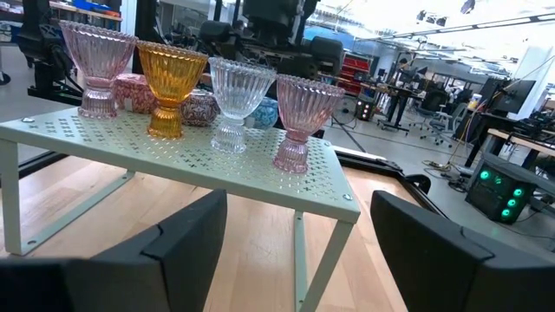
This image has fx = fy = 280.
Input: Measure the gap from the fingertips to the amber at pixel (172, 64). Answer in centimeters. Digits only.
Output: 21.1
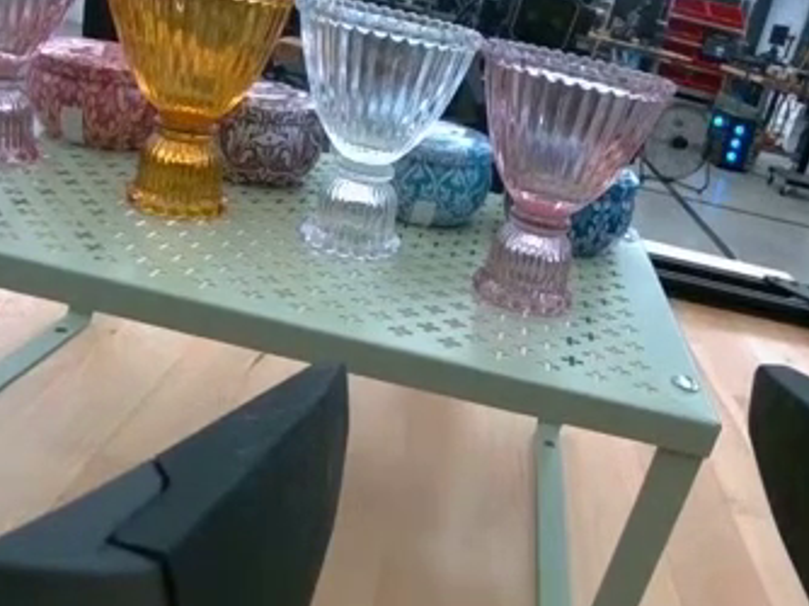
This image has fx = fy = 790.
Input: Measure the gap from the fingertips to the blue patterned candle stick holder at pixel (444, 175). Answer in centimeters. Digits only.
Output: 24.9
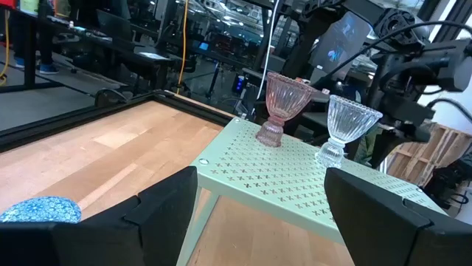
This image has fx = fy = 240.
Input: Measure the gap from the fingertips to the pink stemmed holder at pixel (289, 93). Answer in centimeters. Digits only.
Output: 20.5
